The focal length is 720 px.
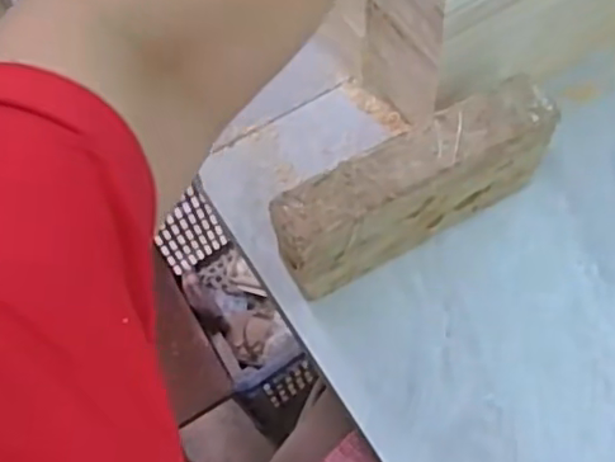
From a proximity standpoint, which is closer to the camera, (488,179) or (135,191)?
(135,191)

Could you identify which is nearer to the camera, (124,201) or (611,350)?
(124,201)

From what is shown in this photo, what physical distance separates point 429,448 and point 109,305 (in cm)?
35.4

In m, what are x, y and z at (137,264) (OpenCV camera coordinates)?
(-0.047, 0.010, 0.208)

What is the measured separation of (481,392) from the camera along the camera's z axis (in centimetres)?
50.2

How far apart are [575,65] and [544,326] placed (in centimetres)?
24.1

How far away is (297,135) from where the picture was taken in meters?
0.619

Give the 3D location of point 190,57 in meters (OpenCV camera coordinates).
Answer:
(-0.038, -0.057, 0.244)

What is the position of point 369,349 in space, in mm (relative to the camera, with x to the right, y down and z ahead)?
(46, 87, 524)

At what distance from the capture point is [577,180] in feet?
1.838

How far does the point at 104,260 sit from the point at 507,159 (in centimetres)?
37.3

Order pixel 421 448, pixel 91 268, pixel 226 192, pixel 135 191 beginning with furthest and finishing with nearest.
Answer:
pixel 226 192 → pixel 421 448 → pixel 135 191 → pixel 91 268

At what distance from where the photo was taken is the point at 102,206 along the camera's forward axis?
0.643 feet

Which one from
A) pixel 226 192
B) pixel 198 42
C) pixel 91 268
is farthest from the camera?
pixel 226 192

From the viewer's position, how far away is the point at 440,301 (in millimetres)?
534

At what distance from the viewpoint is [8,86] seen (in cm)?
20.0

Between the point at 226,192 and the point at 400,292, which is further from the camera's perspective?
the point at 226,192

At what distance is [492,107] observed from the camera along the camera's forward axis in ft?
1.593

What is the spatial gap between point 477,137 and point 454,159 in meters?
0.023

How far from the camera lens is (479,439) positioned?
487 millimetres

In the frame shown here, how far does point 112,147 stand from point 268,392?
0.933 metres

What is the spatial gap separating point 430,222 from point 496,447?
16.5 cm

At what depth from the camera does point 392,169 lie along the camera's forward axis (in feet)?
1.542
